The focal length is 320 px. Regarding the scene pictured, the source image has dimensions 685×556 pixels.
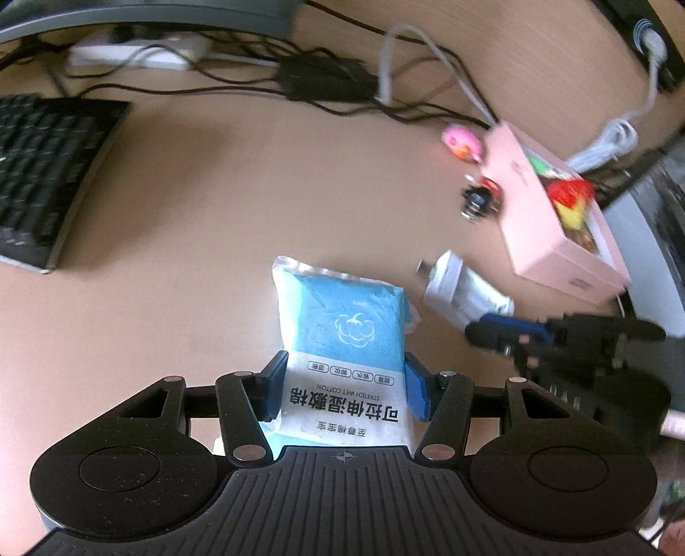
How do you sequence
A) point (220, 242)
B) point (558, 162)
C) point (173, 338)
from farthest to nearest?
point (558, 162)
point (220, 242)
point (173, 338)

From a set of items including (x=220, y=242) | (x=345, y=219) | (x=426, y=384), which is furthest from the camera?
(x=345, y=219)

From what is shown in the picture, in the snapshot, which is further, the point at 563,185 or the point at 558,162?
the point at 558,162

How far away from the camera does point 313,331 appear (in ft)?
0.450

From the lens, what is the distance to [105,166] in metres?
0.181

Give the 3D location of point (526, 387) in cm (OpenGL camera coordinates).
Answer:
(5.4, -3.1, -8.1)

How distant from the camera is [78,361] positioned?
125 millimetres

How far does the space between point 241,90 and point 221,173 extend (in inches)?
5.16

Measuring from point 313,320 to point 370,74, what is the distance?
310 millimetres

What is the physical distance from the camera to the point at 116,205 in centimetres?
17.3

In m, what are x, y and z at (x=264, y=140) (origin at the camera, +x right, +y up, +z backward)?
(-0.067, 0.122, -0.249)

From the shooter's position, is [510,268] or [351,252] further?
[510,268]

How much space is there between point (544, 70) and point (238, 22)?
386 millimetres

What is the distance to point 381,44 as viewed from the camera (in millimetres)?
304

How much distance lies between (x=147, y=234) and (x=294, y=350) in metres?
0.126

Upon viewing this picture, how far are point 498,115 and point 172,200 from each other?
42.8 centimetres

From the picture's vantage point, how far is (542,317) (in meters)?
0.279

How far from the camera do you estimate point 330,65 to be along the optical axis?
0.289 metres

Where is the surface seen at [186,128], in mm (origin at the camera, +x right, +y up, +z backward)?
(-133, 131, -226)

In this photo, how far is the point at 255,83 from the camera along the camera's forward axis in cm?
28.5

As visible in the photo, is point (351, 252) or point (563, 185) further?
point (563, 185)

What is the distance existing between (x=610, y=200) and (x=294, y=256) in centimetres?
52.3

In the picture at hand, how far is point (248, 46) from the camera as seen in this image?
0.296m
